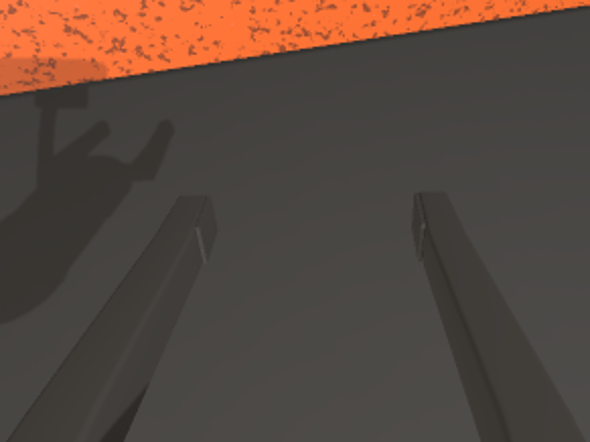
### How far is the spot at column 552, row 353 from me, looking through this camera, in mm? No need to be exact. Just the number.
497

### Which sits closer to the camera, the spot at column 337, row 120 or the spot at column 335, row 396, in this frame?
spot at column 335, row 396

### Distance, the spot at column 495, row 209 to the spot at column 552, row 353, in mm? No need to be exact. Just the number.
165

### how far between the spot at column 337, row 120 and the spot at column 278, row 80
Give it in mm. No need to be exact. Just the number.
124

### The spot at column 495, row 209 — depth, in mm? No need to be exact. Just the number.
573

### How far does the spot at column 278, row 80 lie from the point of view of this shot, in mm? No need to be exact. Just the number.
714

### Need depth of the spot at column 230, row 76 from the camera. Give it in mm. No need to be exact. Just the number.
729

